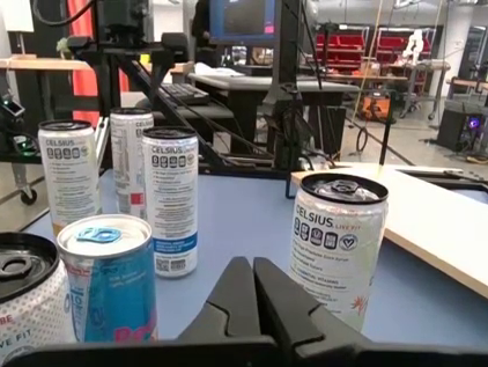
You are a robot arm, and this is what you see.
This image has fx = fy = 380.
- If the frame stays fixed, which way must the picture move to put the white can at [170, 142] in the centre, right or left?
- Right
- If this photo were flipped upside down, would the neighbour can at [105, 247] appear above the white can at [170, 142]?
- Yes
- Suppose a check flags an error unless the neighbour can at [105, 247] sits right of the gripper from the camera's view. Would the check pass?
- No
